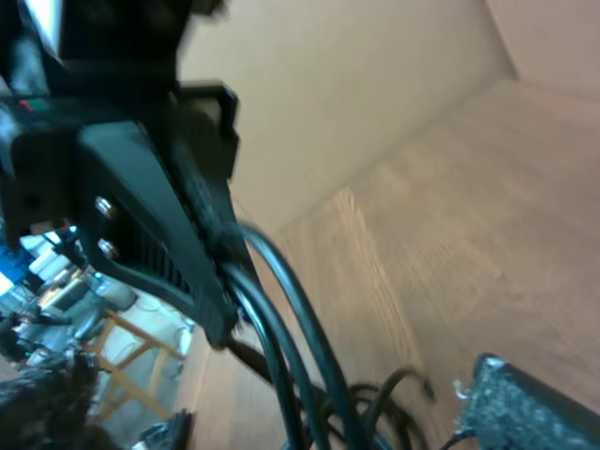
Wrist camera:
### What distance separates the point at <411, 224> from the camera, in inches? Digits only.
25.0

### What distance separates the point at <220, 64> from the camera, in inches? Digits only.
31.4

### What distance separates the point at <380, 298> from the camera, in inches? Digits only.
21.9

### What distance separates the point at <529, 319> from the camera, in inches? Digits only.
15.6

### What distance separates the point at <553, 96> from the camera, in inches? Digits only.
25.8

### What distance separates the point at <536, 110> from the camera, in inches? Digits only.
25.7

